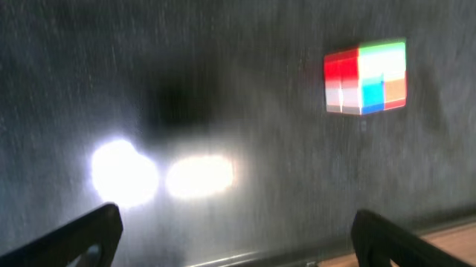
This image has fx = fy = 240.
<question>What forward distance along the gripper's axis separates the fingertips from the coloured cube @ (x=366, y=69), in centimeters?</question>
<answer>14.4</answer>
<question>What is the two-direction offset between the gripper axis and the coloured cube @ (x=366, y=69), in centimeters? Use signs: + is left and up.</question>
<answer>[-11.1, 2.5]</answer>
